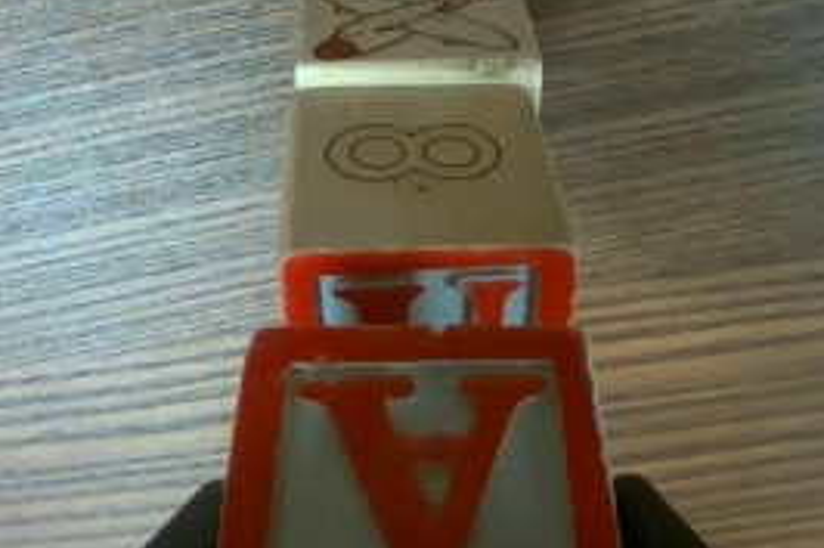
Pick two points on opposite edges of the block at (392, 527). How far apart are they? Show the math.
Actual size ≈ 3.0 cm
Endpoints: (221, 527), (614, 527)
Size in the image = 614 - 221 = 393 px
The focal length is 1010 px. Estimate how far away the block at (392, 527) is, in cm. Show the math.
Depth = focal length * actual size / size in the image = 1010 * 3.0 / 393 = 7.7 cm
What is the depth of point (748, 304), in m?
0.19
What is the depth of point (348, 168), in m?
0.11
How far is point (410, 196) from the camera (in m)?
0.10
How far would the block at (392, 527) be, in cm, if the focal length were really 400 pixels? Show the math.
Depth = focal length * actual size / size in the image = 400 * 3.0 / 393 = 3.1 cm
